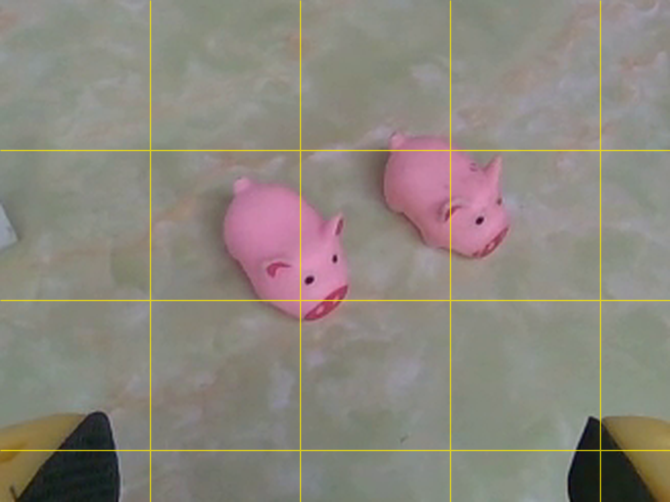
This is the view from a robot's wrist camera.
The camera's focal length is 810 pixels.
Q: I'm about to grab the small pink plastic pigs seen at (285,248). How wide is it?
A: 4.5 centimetres
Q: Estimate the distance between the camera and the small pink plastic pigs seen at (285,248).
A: 24.9 centimetres
